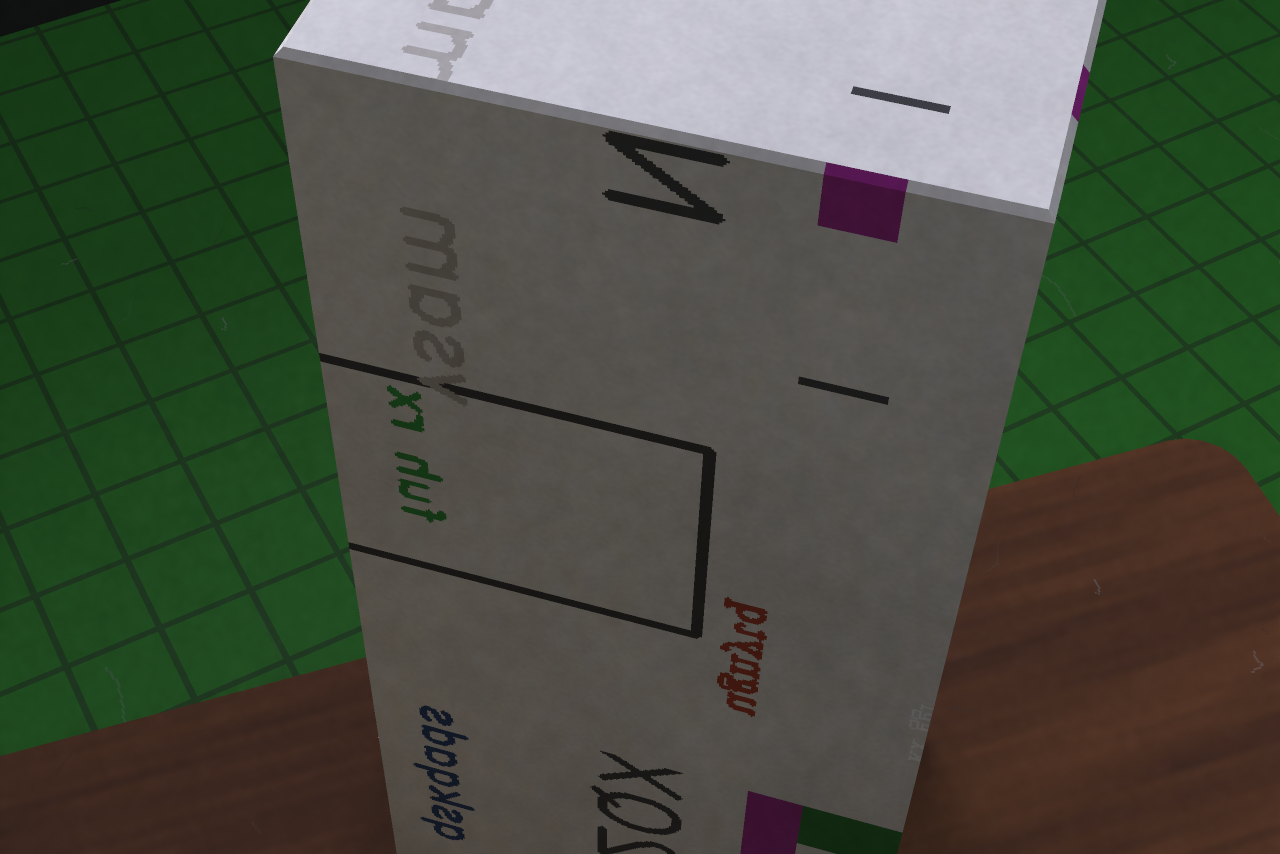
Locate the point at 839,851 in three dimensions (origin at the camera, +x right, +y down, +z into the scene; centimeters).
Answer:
(2.7, 5.8, 26.6)

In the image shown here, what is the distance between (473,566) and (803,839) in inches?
2.50

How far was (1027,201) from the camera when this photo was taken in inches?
6.86

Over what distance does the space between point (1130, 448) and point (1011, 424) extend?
0.026 metres

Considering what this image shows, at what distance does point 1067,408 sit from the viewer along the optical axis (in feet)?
1.427

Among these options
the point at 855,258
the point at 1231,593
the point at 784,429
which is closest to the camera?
the point at 855,258

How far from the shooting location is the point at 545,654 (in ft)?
0.823

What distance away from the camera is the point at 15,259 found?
1.505 feet

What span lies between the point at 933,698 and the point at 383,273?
0.084 metres

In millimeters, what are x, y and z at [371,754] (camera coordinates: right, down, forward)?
(-51, 63, 372)

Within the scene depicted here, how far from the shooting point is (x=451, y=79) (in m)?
0.184

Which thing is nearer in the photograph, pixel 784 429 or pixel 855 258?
pixel 855 258

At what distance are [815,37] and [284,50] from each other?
5.1cm

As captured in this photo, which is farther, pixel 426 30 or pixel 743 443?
pixel 743 443

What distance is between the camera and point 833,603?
0.225 m

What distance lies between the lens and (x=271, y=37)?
514 millimetres

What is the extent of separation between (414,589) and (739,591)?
0.148ft

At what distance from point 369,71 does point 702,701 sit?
99 mm

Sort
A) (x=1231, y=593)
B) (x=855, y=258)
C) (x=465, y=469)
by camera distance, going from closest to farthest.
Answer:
(x=855, y=258), (x=465, y=469), (x=1231, y=593)

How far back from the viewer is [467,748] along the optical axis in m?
0.275

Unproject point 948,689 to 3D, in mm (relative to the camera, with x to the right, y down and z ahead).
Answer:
(61, 52, 384)

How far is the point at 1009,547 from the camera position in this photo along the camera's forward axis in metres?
0.407

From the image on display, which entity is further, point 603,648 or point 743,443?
point 603,648
